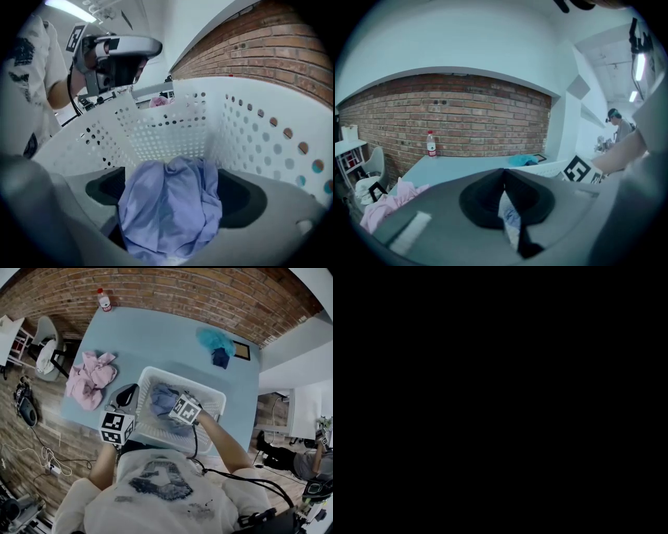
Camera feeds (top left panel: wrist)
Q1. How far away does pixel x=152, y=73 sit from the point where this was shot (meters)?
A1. 3.295 m

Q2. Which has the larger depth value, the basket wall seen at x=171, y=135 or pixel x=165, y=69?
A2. Pixel x=165, y=69

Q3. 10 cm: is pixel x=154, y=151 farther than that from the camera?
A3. Yes

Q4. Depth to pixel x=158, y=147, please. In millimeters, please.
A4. 195 mm

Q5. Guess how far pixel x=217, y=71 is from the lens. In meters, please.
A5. 0.602 m

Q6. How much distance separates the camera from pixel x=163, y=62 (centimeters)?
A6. 299.4 cm

